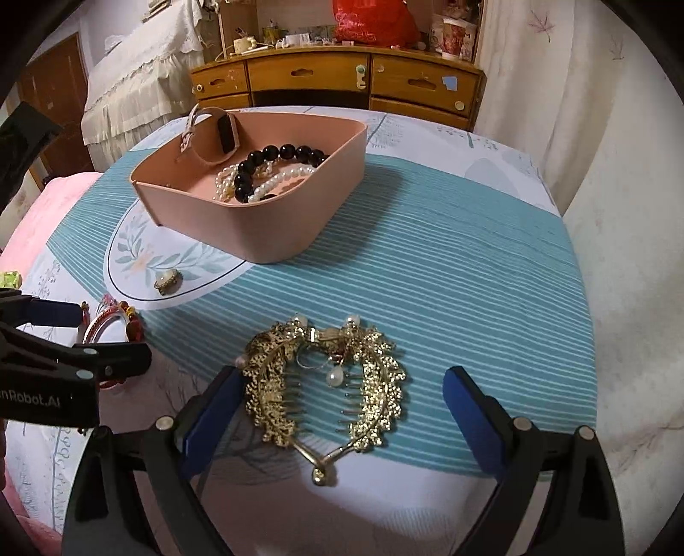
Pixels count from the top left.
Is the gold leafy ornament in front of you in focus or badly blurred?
Reasonably in focus

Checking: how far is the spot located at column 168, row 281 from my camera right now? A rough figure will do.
14 centimeters

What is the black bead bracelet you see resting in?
The pink tray

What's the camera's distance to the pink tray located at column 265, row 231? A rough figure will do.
13 centimeters

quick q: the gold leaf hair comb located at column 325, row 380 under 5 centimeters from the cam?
no

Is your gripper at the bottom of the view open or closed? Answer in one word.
Open

